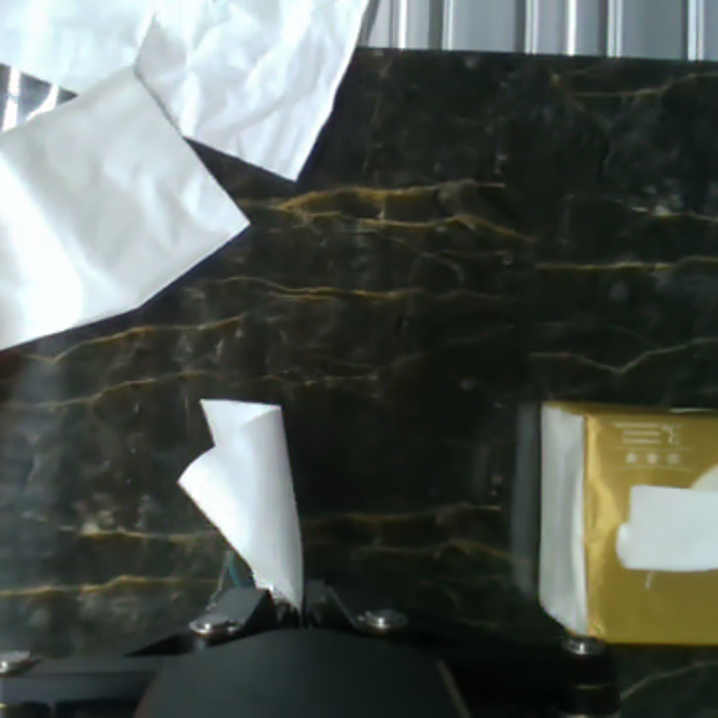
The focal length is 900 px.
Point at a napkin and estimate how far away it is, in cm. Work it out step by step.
Location: (80, 208)
Opposite edges: (30, 120), (126, 311)
Size in pixels = sqrt((126 - 30)**2 + (311 - 120)**2) = 214 px
Physical size ~ 8.7 cm
Depth = focal length * physical size / size in pixels = 900 * 8.7 / 214 = 36.6 cm
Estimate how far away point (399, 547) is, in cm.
40.6
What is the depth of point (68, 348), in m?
0.397
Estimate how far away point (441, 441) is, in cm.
40.9
